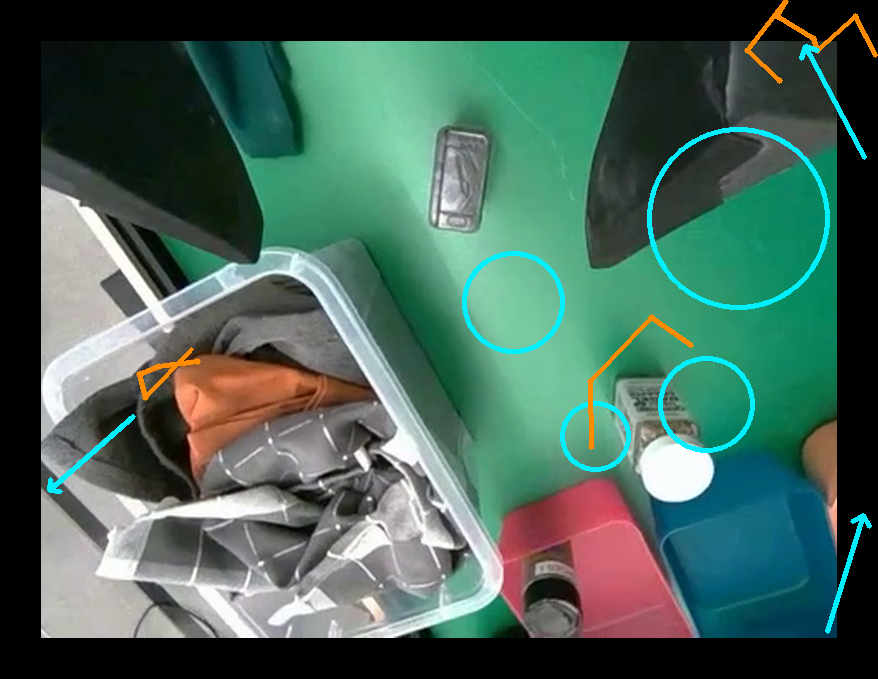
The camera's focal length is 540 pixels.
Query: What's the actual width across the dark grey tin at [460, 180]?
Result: Around 3.2 centimetres.
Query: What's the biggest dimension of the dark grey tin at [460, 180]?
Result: Around 5.8 centimetres.
